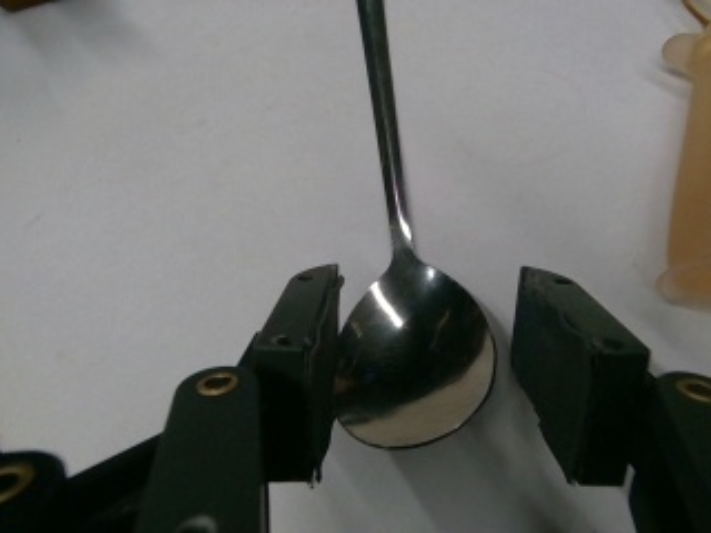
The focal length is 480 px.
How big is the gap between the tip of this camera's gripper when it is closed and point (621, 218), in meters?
0.055

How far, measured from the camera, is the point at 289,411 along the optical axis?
0.069m

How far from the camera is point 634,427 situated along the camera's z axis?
2.52 inches

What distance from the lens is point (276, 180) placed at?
151 millimetres

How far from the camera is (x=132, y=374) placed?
0.434 feet

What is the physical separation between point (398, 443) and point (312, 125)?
107 mm

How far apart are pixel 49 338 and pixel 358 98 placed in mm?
119

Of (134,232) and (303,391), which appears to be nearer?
(303,391)

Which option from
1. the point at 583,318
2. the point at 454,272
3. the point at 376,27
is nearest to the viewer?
the point at 583,318

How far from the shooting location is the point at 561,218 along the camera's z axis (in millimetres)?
121

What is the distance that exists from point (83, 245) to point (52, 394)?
48 mm

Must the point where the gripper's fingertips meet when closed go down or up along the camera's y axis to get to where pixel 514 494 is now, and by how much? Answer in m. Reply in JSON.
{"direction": "down", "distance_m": 0.039}

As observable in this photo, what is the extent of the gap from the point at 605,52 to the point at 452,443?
4.87 inches

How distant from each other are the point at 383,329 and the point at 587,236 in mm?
61

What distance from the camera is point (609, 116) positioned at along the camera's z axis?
0.432 ft

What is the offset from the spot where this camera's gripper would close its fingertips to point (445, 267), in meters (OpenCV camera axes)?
(0.009, -0.006, 0.011)

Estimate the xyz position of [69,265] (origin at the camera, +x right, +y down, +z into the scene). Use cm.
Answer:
(-9.0, 0.0, 15.7)

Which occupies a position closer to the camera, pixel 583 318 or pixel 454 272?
pixel 583 318

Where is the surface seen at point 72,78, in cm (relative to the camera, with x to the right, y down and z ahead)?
(-11.9, -7.9, 20.8)

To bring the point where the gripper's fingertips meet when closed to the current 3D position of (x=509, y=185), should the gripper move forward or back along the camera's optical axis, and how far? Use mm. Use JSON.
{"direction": "forward", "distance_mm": 18}

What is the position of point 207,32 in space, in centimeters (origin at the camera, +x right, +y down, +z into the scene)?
(-6.0, -9.6, 20.0)

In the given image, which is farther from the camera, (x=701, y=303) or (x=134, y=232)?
(x=134, y=232)

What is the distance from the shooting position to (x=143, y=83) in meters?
0.194

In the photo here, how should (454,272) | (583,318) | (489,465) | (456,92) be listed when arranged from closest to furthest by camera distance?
(583,318) → (489,465) → (454,272) → (456,92)

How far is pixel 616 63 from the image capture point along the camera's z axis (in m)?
0.140

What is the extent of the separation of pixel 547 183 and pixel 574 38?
2.24 inches

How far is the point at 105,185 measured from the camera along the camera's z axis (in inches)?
6.73
